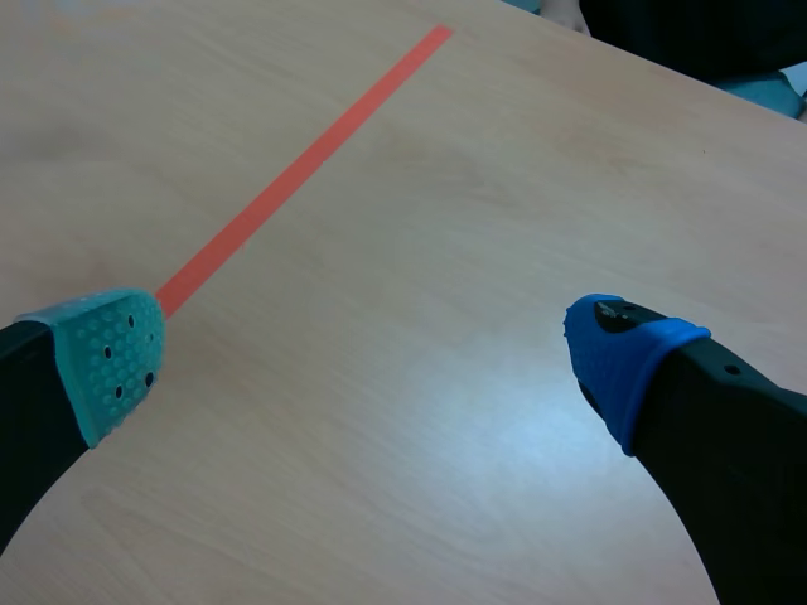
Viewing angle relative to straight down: 31°
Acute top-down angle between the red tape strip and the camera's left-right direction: 60°
